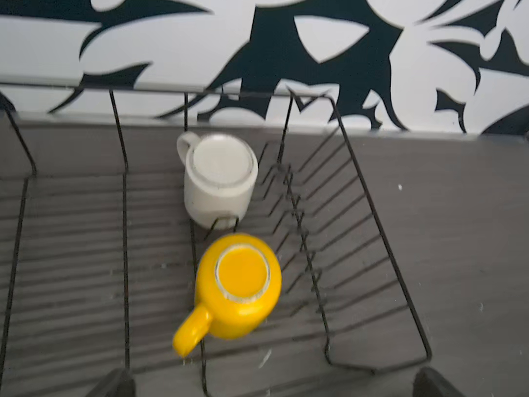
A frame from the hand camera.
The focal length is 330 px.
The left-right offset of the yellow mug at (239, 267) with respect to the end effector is 0.024m to the left.
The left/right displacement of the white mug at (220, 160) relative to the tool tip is 0.052m to the left.
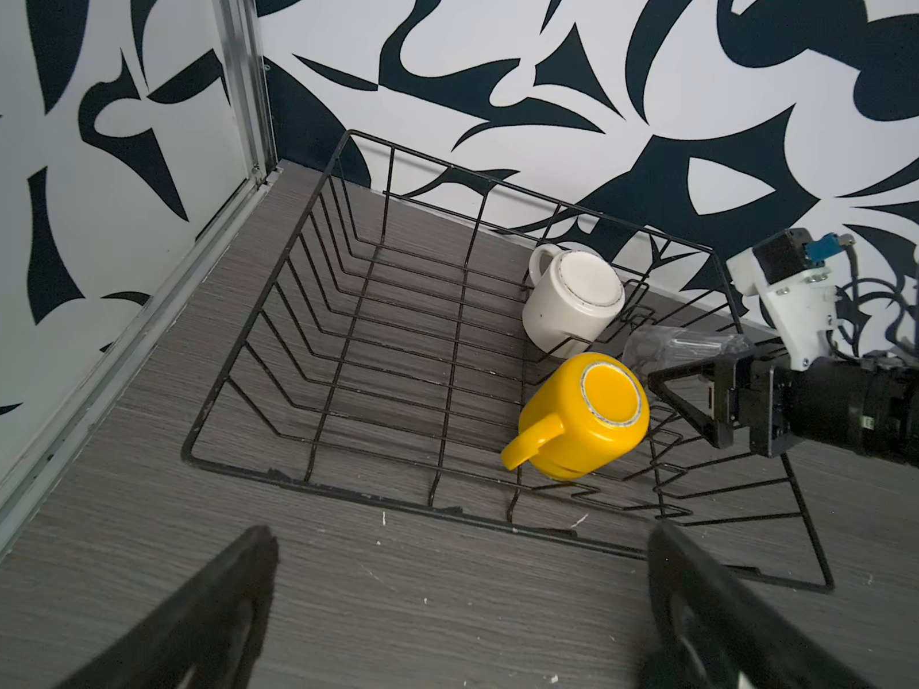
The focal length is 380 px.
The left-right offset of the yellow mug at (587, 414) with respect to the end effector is 0.097m to the right.
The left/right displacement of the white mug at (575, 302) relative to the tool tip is 0.118m to the right.
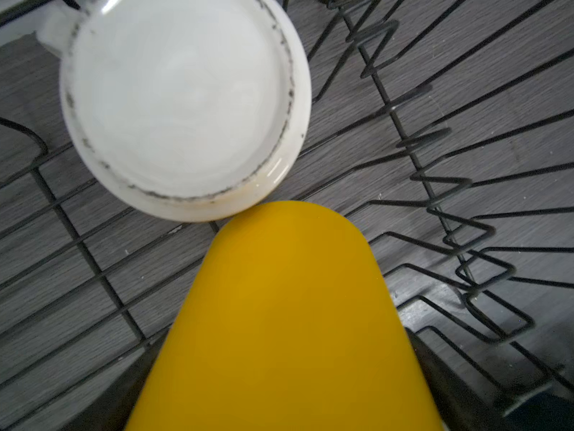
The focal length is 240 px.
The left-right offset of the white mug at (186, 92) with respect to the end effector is 0.028m to the left.
